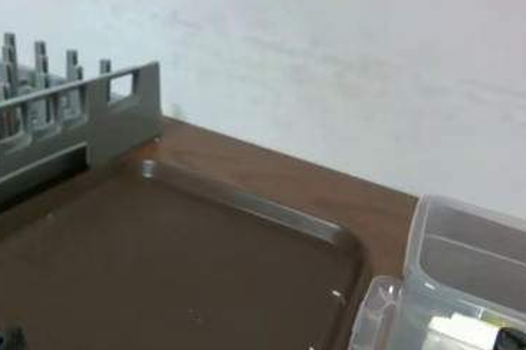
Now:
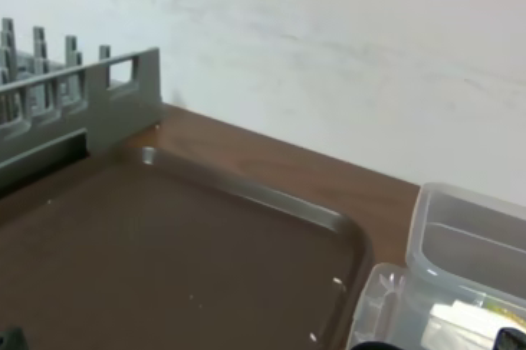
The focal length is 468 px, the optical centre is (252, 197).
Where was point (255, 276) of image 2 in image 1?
[254, 289]
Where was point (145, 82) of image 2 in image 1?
[146, 96]
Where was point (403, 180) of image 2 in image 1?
[401, 191]
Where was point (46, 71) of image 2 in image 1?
[48, 85]
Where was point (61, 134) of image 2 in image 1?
[61, 148]
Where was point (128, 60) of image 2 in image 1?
[129, 74]
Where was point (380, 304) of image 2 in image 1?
[379, 317]
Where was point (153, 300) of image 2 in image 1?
[152, 314]
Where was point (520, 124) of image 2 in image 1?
[517, 136]
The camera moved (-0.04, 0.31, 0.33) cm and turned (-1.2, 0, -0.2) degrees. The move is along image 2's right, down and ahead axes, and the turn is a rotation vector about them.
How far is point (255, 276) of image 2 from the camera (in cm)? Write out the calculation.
In image 1: (254, 289)
Lens distortion: small
With the camera's turn undone = (254, 289) rotated by (1.2, 0, 0.2) degrees = (254, 279)
Parallax in y = 279 - 276 = 3 px, too small to triangulate
Estimated depth ~ 38.5 cm
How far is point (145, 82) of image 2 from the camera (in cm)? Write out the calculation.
In image 1: (146, 96)
Lens distortion: small
With the camera's turn undone = (146, 96) rotated by (1.2, 0, 0.2) degrees = (146, 85)
Parallax in y = 85 - 82 = 3 px, too small to triangulate
Estimated depth ~ 58.4 cm
